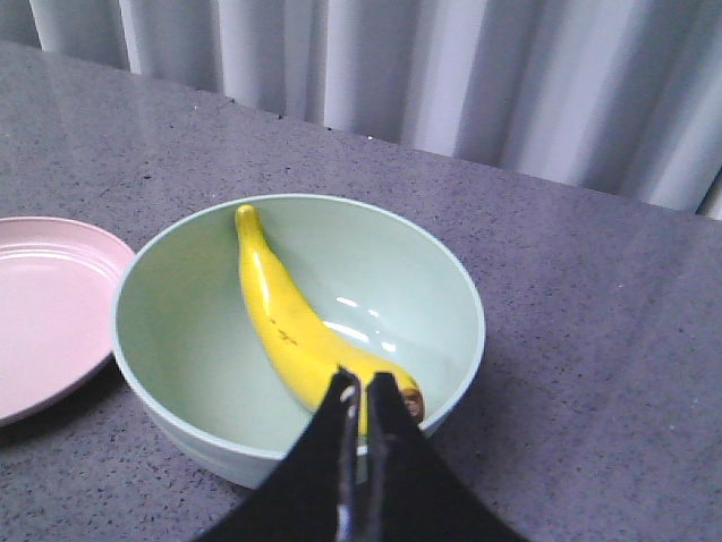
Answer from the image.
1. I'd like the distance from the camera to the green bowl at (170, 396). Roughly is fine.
30 centimeters
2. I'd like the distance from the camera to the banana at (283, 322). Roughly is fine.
33 centimeters
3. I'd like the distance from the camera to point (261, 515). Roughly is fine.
7 centimeters
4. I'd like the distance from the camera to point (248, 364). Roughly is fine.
35 centimeters
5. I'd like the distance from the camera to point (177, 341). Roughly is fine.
33 centimeters
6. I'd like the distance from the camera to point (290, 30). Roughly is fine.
61 centimeters
